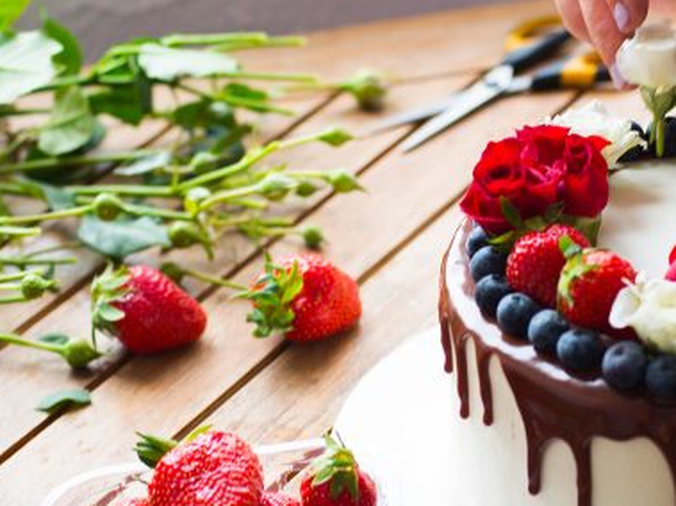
The strawberry seen at <145, 310> sits 45.3 inches from the camera.
The picture puts the surface at <500, 455> at a depth of 39.8 inches.
The scissors have a depth from the camera of 53.7 inches.
Measured from the camera, the surface at <248, 392> is 44.5 inches away.
